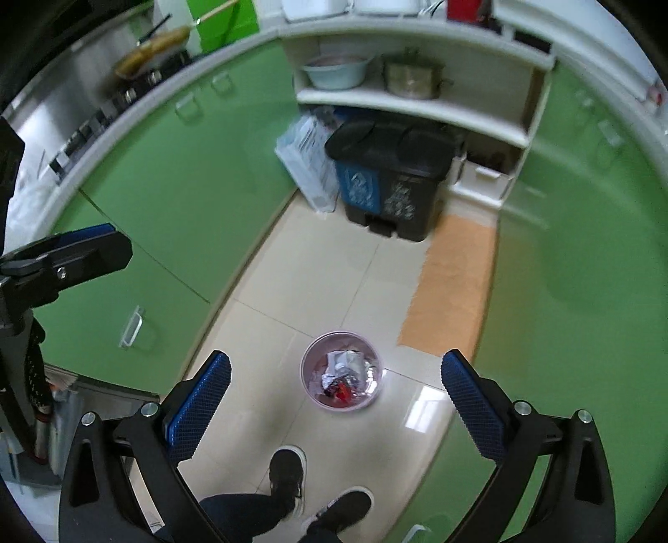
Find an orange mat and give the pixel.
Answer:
[455, 280]

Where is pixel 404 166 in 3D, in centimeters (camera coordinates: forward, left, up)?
(67.1, -19.2, 33.6)

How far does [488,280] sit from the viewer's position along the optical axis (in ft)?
2.826

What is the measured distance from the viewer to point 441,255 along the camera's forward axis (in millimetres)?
935

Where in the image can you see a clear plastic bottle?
(349, 364)

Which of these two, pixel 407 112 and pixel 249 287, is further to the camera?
pixel 249 287

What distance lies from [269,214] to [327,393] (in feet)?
2.442

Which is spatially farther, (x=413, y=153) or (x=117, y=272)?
(x=413, y=153)

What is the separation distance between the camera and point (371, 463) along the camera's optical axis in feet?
2.132

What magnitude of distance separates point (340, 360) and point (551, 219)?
696 mm

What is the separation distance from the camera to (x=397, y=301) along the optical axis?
881 millimetres

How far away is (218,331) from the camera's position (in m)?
0.924

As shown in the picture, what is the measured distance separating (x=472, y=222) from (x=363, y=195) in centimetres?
50.6

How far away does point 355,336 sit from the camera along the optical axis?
2.121 feet

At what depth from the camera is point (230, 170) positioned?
0.737m

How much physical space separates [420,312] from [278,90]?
0.968 metres

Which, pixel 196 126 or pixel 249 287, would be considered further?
pixel 249 287

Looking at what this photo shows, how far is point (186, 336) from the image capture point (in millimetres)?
806

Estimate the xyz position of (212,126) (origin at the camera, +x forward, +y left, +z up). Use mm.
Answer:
(585, 366, 460)
